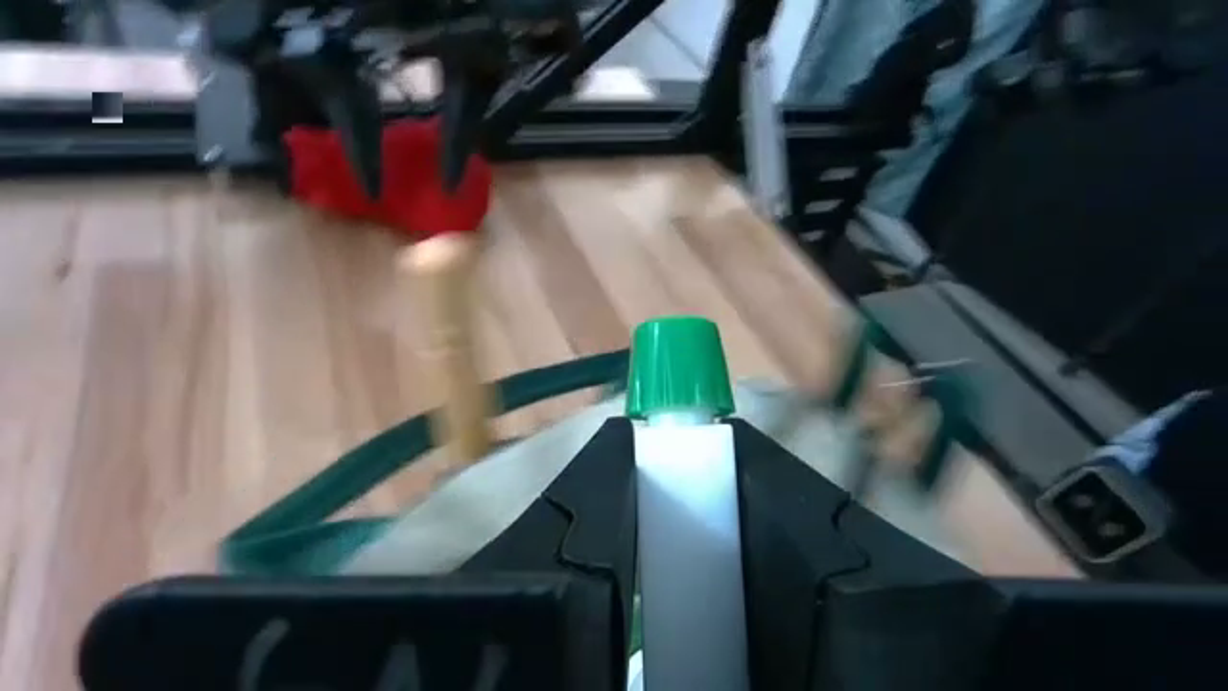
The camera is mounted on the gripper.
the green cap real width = 16 mm
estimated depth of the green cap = 98 mm
